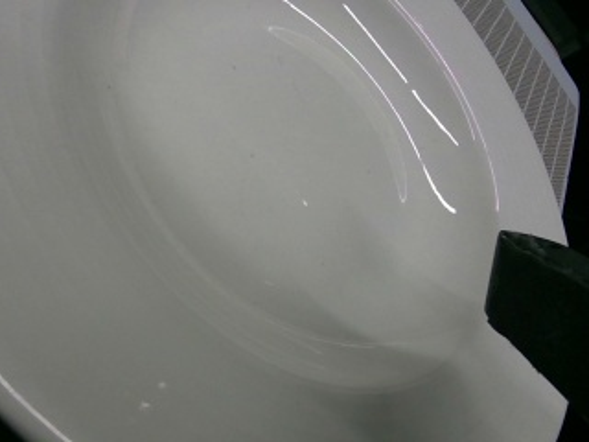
sensor-to-plate near (186, 201) distance (cm) = 10.6
the plate near (186, 201) to point (358, 358) straight line (cm) = 6.1
estimated 3D distance, point (424, 107) to point (170, 185) (cm) = 11.4
